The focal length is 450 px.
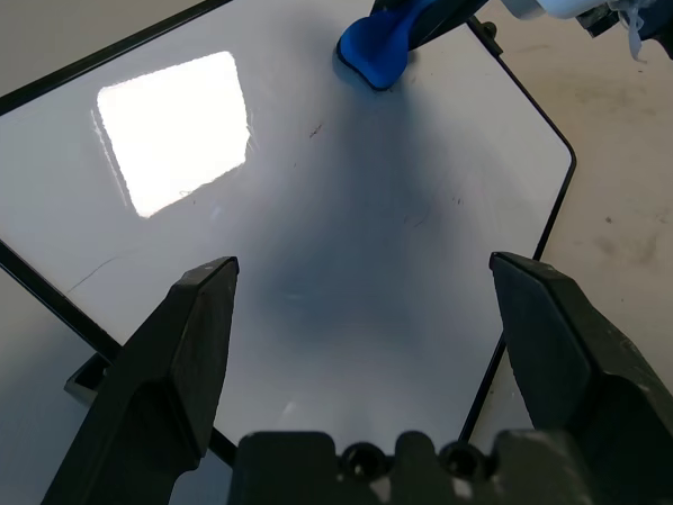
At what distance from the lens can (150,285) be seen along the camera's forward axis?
0.14m

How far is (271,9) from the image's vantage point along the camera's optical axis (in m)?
0.21

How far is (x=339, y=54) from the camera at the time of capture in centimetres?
22.7

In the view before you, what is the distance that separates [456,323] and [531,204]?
4.34 inches

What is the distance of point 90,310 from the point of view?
0.441 ft

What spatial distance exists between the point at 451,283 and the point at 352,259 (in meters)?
0.06

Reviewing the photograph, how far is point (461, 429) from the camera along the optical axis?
188 millimetres

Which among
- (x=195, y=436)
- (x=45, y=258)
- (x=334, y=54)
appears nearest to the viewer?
(x=195, y=436)

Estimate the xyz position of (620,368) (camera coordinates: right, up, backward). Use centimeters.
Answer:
(4.7, -1.9, -7.2)

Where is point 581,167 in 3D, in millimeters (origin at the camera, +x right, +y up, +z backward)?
(176, 61, -317)

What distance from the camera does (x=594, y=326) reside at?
82 millimetres

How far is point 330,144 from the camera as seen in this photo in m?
0.20

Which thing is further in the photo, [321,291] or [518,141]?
[518,141]

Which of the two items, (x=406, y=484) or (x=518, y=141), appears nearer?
(x=406, y=484)

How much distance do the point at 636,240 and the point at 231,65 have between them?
24.8 centimetres

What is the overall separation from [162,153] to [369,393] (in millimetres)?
120

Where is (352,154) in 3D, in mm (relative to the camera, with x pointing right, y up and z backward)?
(8, 46, -210)

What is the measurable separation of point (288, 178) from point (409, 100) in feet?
0.32

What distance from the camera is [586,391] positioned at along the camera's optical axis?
0.246ft

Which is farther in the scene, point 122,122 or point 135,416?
point 122,122

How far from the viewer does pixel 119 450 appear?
6.5 cm

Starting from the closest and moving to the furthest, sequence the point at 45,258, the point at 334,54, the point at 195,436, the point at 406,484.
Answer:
the point at 406,484
the point at 195,436
the point at 45,258
the point at 334,54

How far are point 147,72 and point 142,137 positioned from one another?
2.9 centimetres
